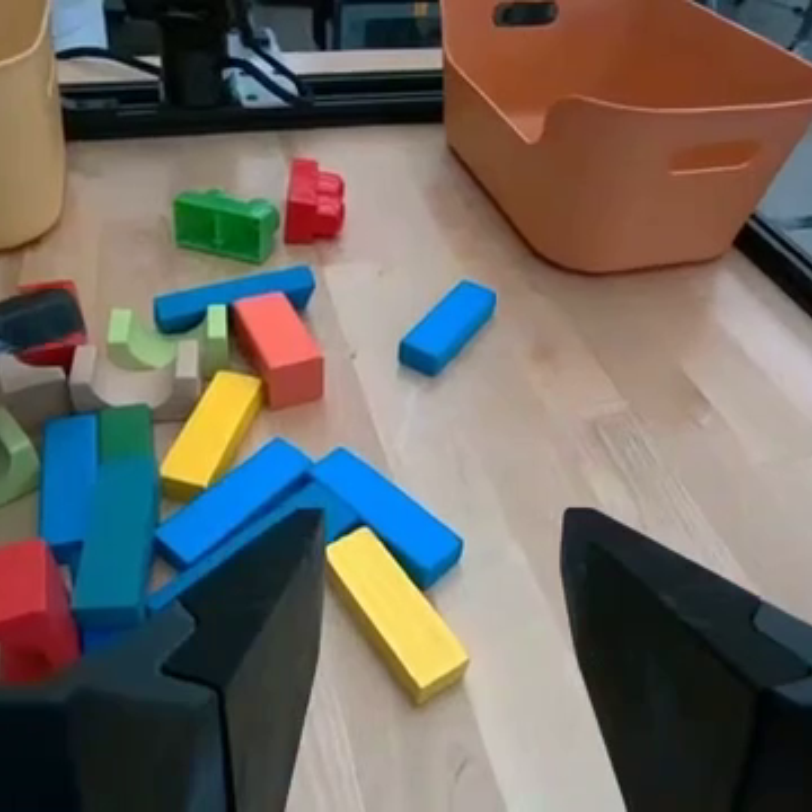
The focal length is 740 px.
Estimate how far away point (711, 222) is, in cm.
46.8
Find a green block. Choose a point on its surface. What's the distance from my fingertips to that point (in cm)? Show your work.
Where the fingertips would meet: pixel (445, 534), depth ≈ 10.9 cm
Green block: pixel (226, 226), depth ≈ 46.7 cm
Forward = object depth − fingertip depth = 46.7 − 10.9 = 35.8 cm
Right of the fingertips ≈ -10.5 cm
Down from the fingertips ≈ -13.5 cm
Straight-line distance = √(forward² + right² + down²) = √(35.8² + (-10.5)² + (-13.5)²) = 39.7 cm
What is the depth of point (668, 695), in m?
0.074
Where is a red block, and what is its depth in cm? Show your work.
Pixel: (316, 188)
Opposite edges: (287, 200), (343, 200)
Apparent size = 343 − 287 = 56 px
Actual size ≈ 3.9 cm
Distance from the camera = focal length × actual size / apparent size = 740 × 3.9 / 56 = 51.5 cm
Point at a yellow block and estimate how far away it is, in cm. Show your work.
Pixel: (422, 652)
Opposite edges: (341, 539), (445, 684)
Apparent size = √((445 − 341)² + (684 − 539)²) = 178 px
Actual size ≈ 7.2 cm
Distance from the camera = focal length × actual size / apparent size = 740 × 7.2 / 178 = 29.9 cm
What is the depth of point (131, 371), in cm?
37.8
